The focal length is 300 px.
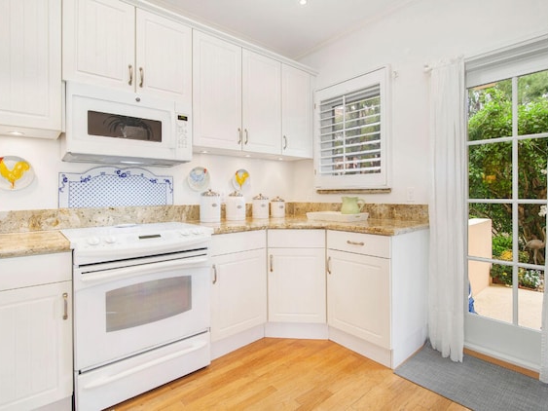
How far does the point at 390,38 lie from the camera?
99.6 inches

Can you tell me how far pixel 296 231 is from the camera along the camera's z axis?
2284 millimetres

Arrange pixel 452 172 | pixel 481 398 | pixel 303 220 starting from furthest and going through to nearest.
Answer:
1. pixel 303 220
2. pixel 452 172
3. pixel 481 398

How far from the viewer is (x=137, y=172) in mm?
2301

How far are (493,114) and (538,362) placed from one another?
5.18 feet

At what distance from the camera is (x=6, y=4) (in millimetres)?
1570

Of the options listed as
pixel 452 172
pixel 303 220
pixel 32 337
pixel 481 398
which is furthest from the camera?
pixel 303 220

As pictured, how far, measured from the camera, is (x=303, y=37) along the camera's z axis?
2941mm

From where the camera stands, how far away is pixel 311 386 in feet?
5.81

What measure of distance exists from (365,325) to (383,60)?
2.12 m

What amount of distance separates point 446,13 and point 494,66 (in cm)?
54

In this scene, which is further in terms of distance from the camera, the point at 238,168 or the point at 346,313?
the point at 238,168

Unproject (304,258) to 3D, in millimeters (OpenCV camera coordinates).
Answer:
(225, 399, 2292)

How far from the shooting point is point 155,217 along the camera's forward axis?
2.36 metres

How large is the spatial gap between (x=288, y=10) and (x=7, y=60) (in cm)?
197

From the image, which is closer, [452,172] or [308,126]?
[452,172]

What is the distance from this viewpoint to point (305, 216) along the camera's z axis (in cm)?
310

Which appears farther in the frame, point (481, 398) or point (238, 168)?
point (238, 168)

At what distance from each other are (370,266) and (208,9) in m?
2.37

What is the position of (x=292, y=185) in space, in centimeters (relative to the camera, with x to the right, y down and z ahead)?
(20, -22, 338)

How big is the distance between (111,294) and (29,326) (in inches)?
13.7

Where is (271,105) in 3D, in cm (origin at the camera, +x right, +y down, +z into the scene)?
(-3, -90, 273)

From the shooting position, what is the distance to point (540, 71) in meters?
1.89
